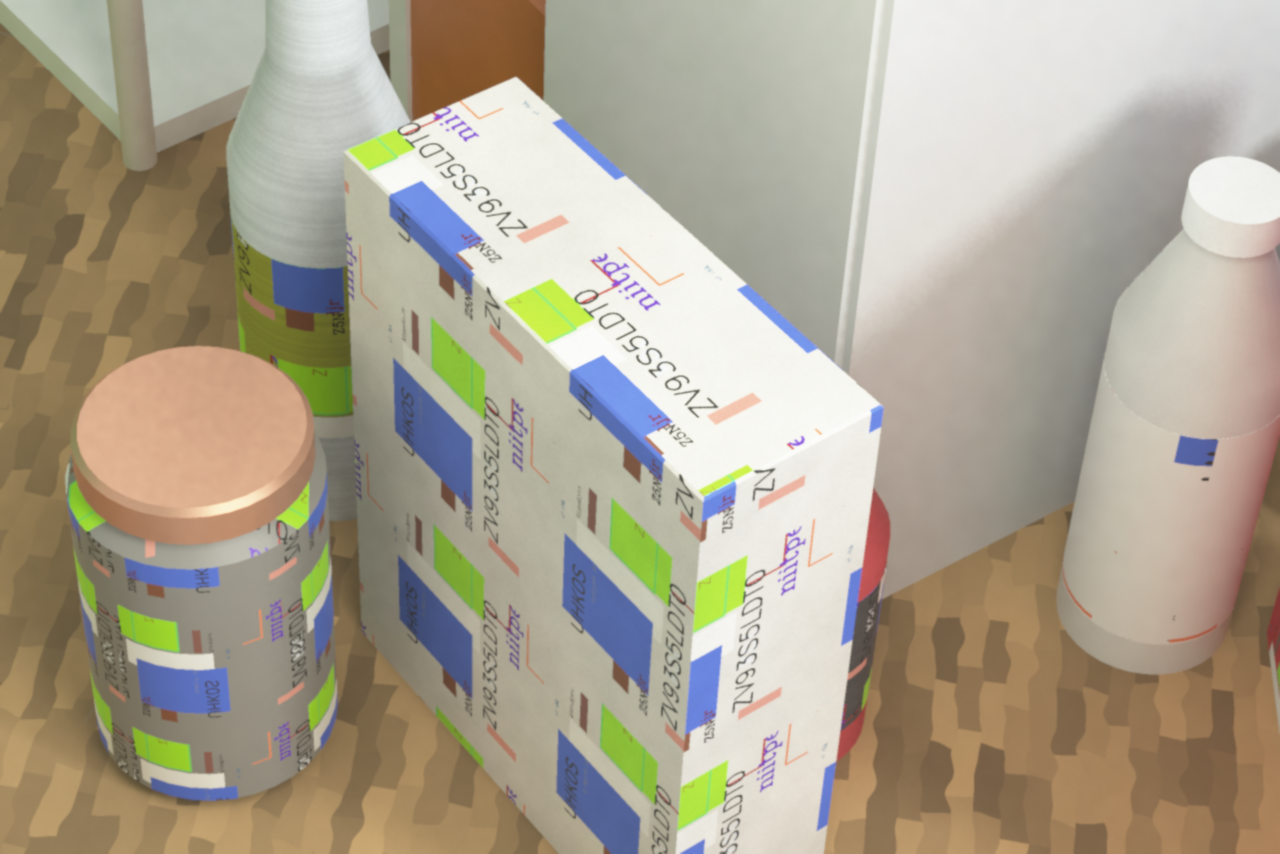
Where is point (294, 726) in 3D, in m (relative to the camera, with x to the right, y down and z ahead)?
(-0.105, 0.091, 0.933)

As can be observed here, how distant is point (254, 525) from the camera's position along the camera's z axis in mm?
866

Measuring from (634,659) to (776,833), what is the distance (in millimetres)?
93

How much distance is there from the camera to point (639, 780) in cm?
86.6

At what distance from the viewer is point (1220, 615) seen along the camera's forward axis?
990 millimetres

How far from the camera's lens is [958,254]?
917 millimetres

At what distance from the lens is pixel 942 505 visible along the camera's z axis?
3.291 ft

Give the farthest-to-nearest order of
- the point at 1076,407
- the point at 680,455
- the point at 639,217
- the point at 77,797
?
1. the point at 1076,407
2. the point at 77,797
3. the point at 639,217
4. the point at 680,455

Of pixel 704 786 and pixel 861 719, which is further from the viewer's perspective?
pixel 861 719

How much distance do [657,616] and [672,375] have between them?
66 mm

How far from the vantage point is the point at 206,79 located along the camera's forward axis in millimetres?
1176

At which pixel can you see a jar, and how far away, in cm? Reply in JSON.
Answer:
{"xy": [204, 571], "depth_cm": 86.7}

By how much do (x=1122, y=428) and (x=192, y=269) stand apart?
36.5cm

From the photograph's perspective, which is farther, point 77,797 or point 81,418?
point 77,797

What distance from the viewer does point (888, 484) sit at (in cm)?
97.5

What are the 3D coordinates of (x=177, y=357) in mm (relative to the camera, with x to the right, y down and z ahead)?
(-136, -20, 897)

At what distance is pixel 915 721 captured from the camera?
981 mm

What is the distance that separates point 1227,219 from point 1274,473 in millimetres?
208
